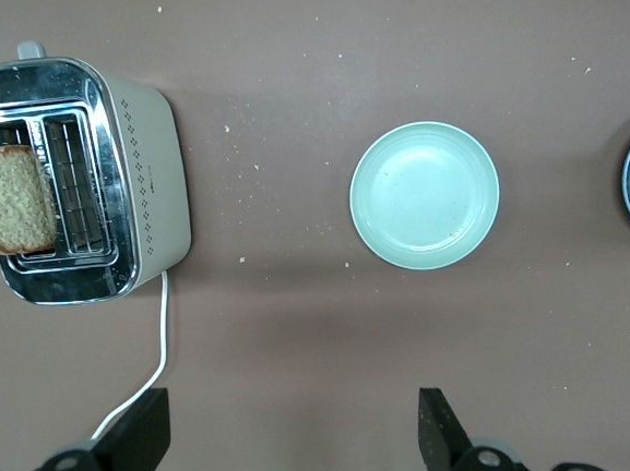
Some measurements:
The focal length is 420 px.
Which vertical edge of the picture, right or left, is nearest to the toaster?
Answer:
left
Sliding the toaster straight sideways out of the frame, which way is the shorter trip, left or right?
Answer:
left
